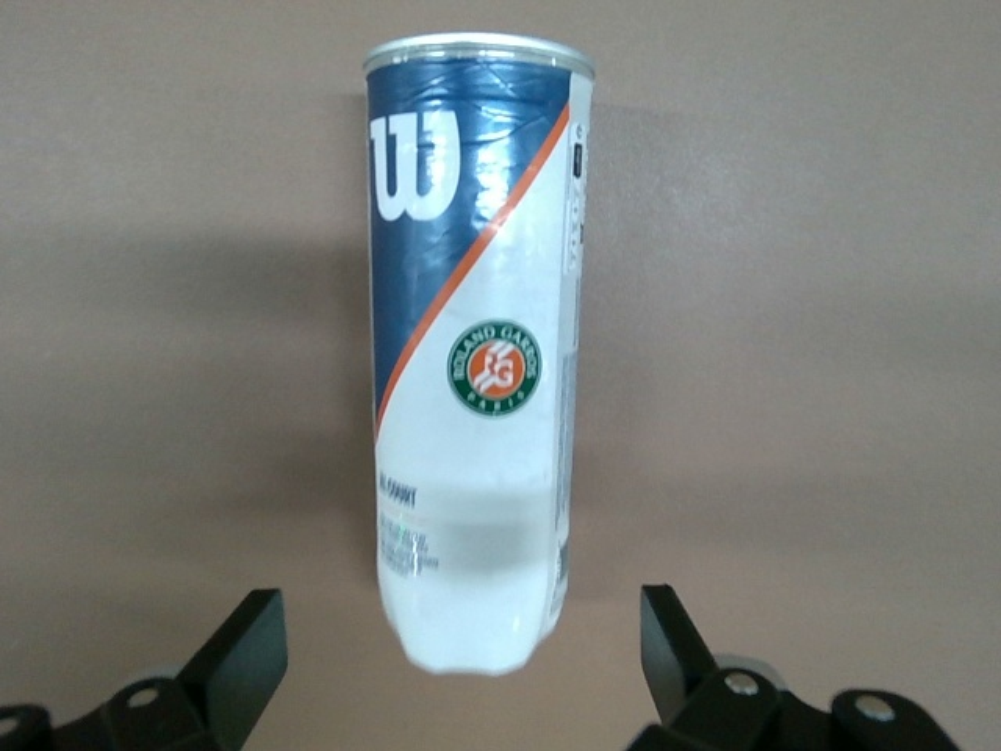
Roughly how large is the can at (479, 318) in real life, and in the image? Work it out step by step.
True size: about 20.7 cm
Endpoints: (479, 33), (479, 671)
Apparent size = 671 - 33 = 638 px
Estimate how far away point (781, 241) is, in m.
0.250
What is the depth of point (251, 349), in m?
0.258
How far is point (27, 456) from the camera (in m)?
0.267
